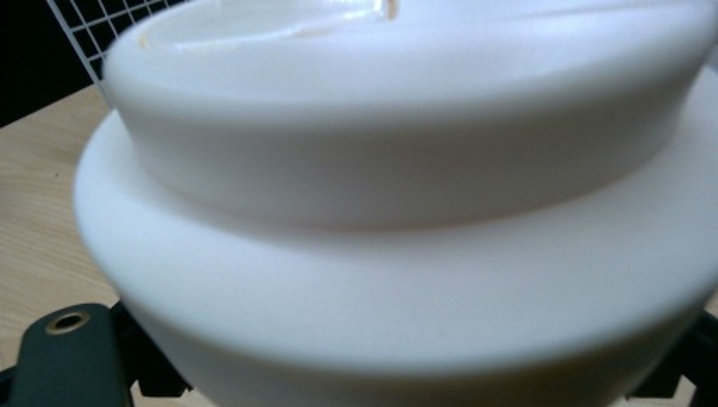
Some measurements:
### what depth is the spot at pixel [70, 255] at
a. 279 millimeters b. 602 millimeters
a

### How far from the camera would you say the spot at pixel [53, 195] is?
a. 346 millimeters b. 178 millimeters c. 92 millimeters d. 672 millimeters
a

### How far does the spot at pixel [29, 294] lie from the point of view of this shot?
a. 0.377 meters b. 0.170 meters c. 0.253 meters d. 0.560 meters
c

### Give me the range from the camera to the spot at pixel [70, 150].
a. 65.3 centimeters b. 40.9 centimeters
b

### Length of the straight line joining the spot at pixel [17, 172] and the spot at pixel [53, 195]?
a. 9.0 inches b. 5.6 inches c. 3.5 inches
c

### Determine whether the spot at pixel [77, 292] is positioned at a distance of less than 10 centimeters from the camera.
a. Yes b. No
b

